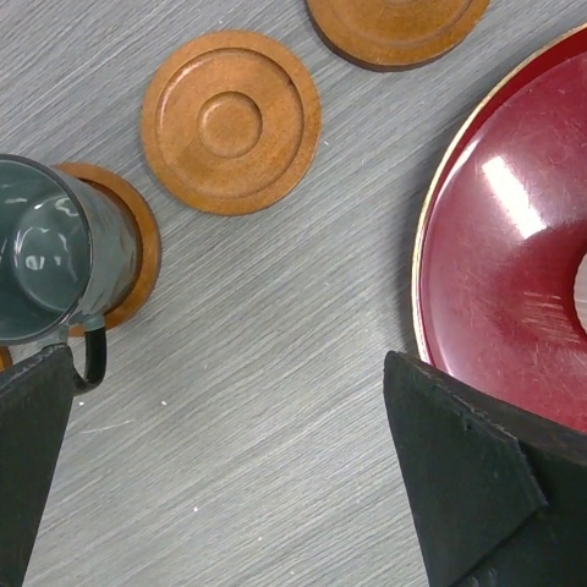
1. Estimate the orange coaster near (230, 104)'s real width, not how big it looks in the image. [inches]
Approximately 4.2 inches.
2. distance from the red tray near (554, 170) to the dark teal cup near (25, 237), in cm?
Approximately 31.8 centimeters.
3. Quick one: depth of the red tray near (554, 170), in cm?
Approximately 30.2 centimeters.
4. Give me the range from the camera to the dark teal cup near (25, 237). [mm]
Approximately 328 millimeters.
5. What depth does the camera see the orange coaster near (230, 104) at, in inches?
Approximately 12.6 inches.
